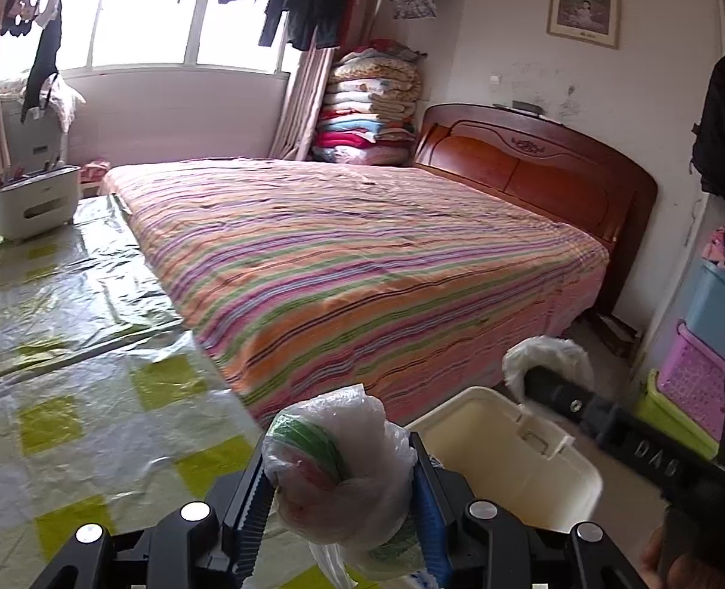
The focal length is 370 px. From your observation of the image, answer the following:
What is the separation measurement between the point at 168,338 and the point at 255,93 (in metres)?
2.849

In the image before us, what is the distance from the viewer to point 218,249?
53.0 cm

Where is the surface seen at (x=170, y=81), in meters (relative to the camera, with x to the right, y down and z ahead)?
(-1.317, -1.599, 2.058)

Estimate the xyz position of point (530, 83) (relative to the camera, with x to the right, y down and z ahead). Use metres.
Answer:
(1.092, -1.415, 1.933)

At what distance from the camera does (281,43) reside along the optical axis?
2458mm

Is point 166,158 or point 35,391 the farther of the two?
point 166,158

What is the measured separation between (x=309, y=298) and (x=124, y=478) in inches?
11.55

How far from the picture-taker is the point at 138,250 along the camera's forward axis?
50.4 cm

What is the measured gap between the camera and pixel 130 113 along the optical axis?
196.3 centimetres

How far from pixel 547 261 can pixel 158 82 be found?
2.621 meters

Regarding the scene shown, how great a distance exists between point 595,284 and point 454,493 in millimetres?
1843

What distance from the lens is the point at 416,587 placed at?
0.150 m

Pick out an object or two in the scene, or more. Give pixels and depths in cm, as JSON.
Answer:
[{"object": "bin", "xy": [513, 469], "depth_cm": 31.5}, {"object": "table", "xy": [42, 361], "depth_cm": 24.8}, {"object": "bed", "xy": [370, 254], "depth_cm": 61.2}]

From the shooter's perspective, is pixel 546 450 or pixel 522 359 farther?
pixel 546 450

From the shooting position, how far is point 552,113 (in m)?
1.883

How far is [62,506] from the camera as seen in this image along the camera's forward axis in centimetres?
14.3

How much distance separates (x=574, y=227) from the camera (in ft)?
5.904

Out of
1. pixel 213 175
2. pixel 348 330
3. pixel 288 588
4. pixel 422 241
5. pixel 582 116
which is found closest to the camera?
pixel 288 588
